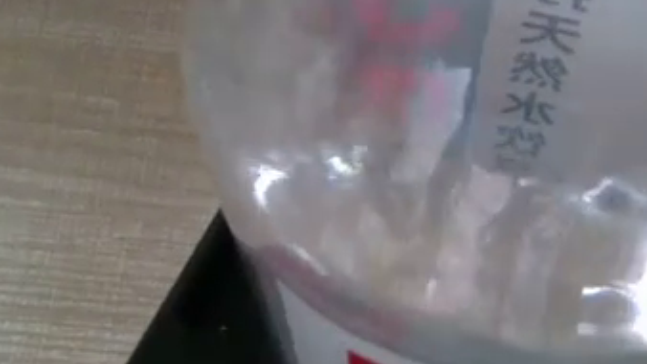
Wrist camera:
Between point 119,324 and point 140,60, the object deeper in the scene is point 140,60.
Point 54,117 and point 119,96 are 0.022 m apart.
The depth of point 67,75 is 0.225 m.
